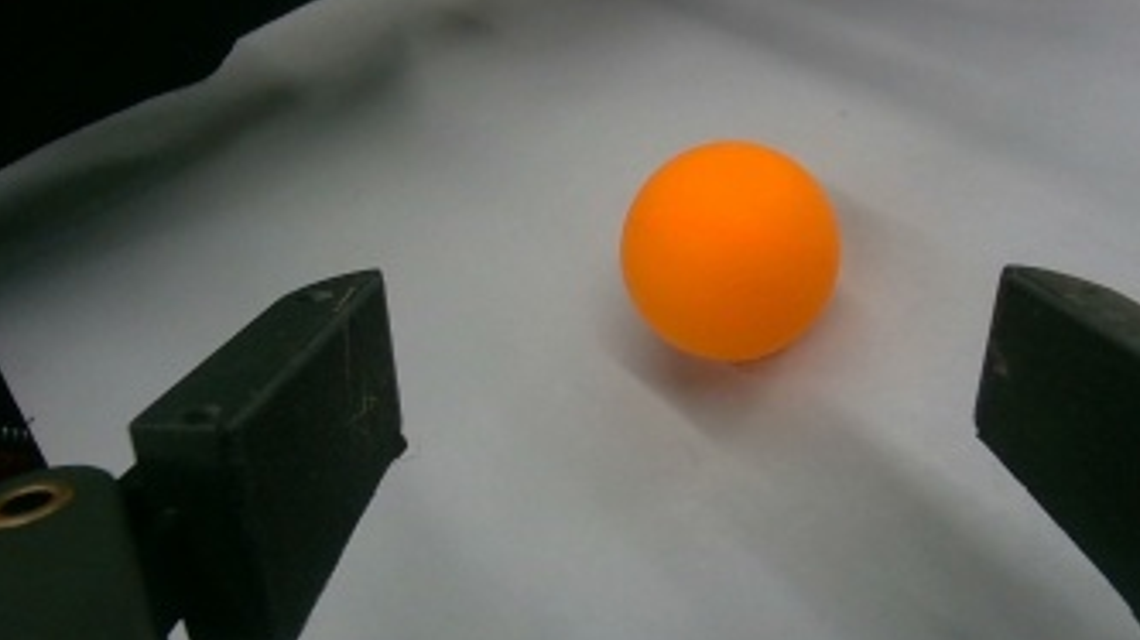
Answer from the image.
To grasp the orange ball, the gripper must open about 4 centimeters.
